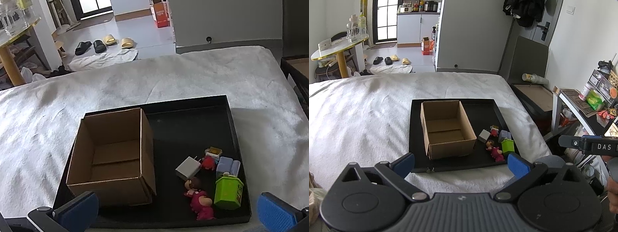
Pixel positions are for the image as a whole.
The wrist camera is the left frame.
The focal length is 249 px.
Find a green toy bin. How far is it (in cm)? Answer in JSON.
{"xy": [228, 192], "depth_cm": 41.9}
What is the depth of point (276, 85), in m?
0.665
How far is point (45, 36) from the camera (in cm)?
174.7
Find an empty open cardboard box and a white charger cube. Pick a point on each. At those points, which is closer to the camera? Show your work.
Empty open cardboard box: pixel (111, 160), depth ≈ 54.7 cm
White charger cube: pixel (187, 169), depth ≈ 49.7 cm
Comparison: 49.7 < 54.7
Answer: white charger cube
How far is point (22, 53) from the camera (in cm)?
147.2
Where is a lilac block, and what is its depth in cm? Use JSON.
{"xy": [228, 166], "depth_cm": 46.2}
